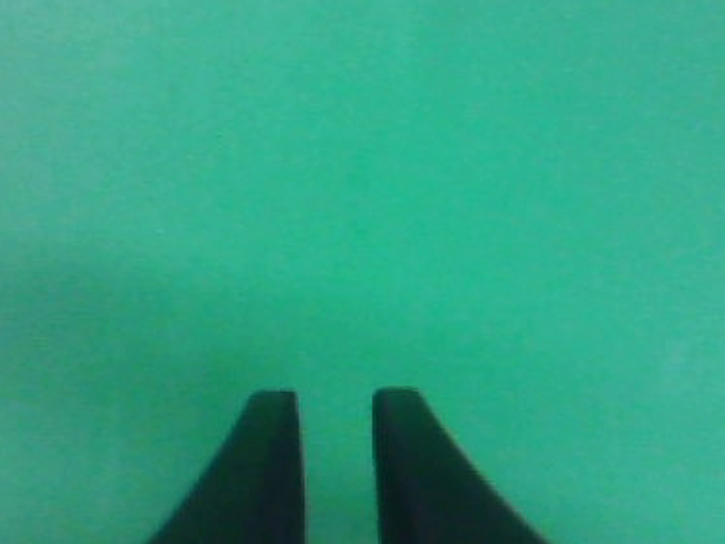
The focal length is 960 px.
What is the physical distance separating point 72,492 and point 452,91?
0.399 ft

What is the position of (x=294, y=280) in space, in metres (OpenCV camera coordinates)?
(-0.015, 0.002, 0.215)

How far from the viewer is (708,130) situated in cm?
23.7

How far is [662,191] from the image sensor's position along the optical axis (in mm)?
237

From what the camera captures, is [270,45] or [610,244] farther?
[610,244]

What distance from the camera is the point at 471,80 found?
8.52 inches

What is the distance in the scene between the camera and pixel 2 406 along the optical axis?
20.3 centimetres

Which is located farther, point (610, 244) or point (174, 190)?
point (610, 244)

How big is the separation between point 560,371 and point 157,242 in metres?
0.104

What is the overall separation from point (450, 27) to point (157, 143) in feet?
0.228

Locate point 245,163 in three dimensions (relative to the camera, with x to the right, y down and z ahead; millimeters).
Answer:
(-25, -23, 205)

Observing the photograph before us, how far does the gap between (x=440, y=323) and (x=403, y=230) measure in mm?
25

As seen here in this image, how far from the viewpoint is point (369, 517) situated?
23.3cm

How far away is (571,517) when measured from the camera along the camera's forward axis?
0.825 ft

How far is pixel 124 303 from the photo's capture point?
20.6 centimetres

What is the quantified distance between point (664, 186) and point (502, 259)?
45mm

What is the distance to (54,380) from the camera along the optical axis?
205mm

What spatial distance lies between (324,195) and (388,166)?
0.016 m

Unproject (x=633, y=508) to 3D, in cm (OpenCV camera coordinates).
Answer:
(6.9, 6.0, 25.6)

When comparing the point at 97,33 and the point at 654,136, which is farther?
the point at 654,136

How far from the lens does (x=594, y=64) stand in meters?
0.225
